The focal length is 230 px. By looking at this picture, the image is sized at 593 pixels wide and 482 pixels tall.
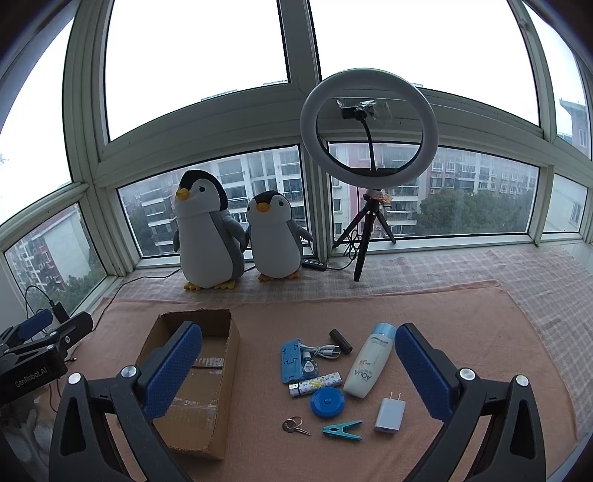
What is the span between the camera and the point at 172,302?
1.731ft

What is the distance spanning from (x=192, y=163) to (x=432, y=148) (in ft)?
1.836

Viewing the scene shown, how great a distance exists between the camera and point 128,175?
512 mm

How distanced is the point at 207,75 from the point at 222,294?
0.569 metres

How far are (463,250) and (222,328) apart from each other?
0.713 m

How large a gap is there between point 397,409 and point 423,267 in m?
0.405

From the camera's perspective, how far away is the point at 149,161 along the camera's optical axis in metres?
0.483

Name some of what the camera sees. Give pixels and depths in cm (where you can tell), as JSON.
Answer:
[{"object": "pink mat", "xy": [463, 318], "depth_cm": 37.2}, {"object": "coiled white cable", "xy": [320, 350]}, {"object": "ring light", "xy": [369, 125]}]

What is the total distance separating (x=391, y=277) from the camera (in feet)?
1.742

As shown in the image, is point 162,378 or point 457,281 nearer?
point 162,378

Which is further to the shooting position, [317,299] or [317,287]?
[317,287]

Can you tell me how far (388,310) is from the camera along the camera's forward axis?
43.5 cm

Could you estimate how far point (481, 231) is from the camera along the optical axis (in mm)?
605

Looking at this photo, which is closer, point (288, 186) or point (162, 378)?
point (162, 378)

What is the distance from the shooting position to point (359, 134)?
45.2 centimetres

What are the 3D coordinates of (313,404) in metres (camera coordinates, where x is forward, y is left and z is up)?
(0.277, -0.023, -0.209)

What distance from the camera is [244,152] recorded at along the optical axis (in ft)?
1.717

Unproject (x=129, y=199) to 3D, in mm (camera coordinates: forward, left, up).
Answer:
(614, 580, 201)
